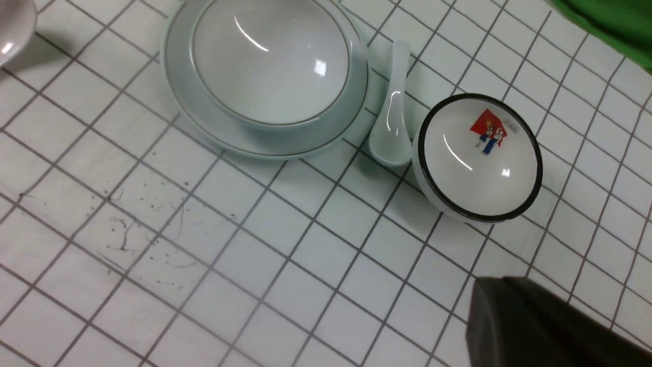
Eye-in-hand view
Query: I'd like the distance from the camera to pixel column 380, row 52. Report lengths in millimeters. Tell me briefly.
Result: Along the camera's viewing axis, pixel column 380, row 52 is 457 millimeters out.
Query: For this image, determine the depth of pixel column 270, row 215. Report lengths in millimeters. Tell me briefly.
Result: From the lens, pixel column 270, row 215 is about 386 millimeters away.
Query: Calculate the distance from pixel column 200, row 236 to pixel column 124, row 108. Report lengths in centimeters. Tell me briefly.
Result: Going straight from pixel column 200, row 236 to pixel column 124, row 108 covers 12.4 centimeters.
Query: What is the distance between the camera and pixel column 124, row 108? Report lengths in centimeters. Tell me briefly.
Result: Pixel column 124, row 108 lies at roughly 38.2 centimeters from the camera.
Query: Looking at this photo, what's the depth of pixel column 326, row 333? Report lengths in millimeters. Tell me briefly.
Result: The distance from the camera to pixel column 326, row 333 is 371 millimeters.
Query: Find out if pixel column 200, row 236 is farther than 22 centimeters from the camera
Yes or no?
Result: Yes
